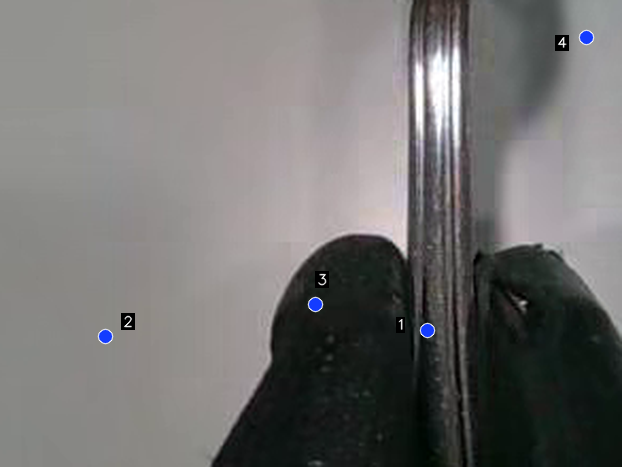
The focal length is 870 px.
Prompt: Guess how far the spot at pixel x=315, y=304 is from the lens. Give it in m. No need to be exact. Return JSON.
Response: {"result_m": 0.08}

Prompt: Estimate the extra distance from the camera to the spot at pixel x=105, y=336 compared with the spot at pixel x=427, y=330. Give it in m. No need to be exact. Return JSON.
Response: {"result_m": 0.05}

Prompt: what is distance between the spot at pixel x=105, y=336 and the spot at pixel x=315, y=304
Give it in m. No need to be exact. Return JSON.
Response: {"result_m": 0.07}

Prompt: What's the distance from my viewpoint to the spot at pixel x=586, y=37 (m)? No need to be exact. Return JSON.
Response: {"result_m": 0.13}

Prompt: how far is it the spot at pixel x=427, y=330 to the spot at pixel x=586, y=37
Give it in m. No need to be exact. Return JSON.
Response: {"result_m": 0.07}

